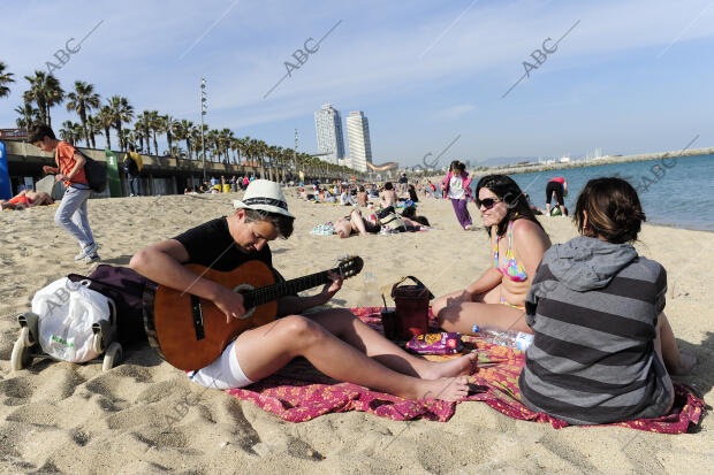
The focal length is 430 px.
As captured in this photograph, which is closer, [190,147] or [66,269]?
[66,269]

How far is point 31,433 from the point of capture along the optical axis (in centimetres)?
213

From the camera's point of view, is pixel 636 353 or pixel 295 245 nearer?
pixel 636 353

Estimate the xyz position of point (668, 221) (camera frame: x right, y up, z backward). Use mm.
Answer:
(10380, 537, -14445)

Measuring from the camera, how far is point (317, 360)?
2.38 m

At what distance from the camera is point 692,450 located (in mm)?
1948

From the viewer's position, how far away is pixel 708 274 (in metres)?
5.52

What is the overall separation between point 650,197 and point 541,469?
88.5ft

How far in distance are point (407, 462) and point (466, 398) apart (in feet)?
2.08

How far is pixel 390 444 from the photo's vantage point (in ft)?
6.60

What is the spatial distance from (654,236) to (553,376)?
867cm

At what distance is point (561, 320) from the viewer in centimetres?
204

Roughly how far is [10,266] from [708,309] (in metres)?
7.54

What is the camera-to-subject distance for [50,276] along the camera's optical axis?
496cm

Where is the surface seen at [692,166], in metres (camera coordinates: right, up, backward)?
(45.95, 9.77, -59.34)

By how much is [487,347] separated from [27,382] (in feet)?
10.00

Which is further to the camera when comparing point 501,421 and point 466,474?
point 501,421

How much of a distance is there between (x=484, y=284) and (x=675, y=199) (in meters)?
22.7

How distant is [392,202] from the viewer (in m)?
13.3

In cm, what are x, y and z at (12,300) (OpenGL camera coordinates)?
(-317, -58, -398)

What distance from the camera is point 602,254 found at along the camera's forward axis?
76.4 inches

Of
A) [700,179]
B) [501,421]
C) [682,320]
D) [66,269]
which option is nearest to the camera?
[501,421]

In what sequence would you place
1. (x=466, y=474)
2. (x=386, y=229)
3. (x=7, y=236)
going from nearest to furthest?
(x=466, y=474) → (x=7, y=236) → (x=386, y=229)
